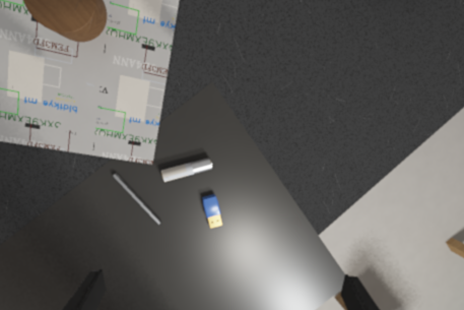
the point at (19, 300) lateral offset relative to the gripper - 18.8 centimetres to the left
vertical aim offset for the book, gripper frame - 7.1 centimetres up
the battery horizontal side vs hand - left
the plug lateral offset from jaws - 1.2 centimetres to the left
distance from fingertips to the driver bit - 16.6 centimetres
